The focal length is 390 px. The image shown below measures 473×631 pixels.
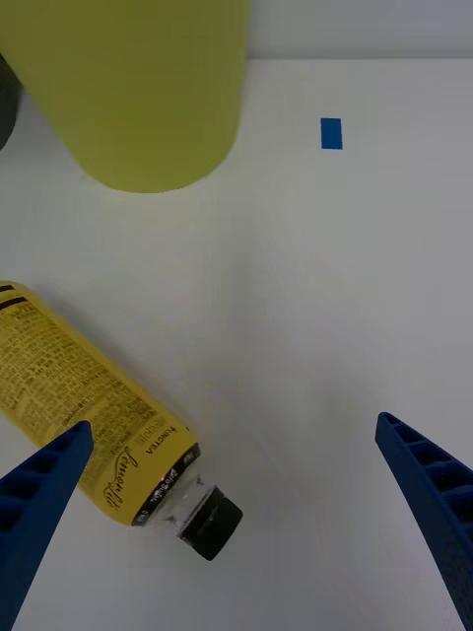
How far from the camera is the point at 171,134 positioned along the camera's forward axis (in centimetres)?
27.1

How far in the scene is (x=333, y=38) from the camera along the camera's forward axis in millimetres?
376

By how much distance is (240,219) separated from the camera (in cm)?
32.1

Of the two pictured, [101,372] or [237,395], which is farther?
[237,395]

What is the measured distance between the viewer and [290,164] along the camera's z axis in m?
0.34

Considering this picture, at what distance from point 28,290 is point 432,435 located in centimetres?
28.5

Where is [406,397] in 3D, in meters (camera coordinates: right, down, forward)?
(0.120, 0.055, 0.265)

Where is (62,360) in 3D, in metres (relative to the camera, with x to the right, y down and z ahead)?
(-0.096, 0.024, 0.217)

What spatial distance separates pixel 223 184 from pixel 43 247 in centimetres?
15.8

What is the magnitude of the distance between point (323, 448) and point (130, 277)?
0.616 feet

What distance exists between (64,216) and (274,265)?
18.1 centimetres

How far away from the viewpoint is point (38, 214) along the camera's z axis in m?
0.33

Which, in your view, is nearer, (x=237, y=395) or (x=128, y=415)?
(x=128, y=415)

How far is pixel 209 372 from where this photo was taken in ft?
0.90

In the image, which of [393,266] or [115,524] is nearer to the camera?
[115,524]

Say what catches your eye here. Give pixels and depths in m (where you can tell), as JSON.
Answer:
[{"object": "PET bottle", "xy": [85, 414]}, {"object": "light green bin", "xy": [127, 88], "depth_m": 0.225}]

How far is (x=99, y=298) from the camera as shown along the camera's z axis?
11.61 inches

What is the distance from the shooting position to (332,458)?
251 mm
